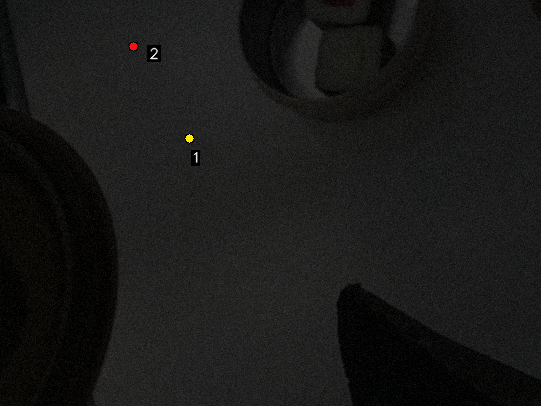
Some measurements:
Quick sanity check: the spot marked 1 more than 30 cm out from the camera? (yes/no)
yes
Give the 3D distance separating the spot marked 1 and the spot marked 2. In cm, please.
9.3 cm
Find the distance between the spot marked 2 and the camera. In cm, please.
48.5 cm
